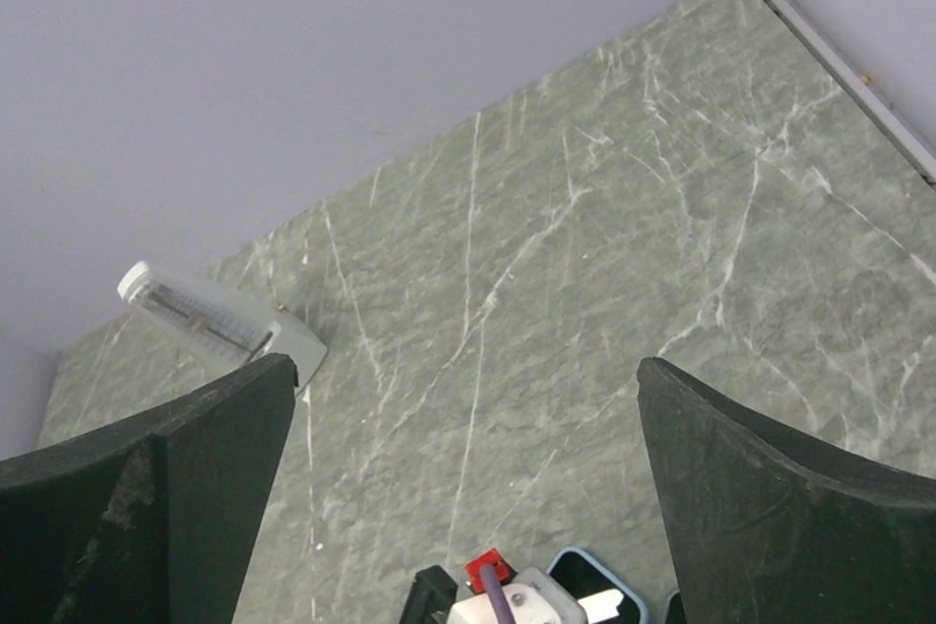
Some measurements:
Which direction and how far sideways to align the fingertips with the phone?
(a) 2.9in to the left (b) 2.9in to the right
(b) 2.9in to the right
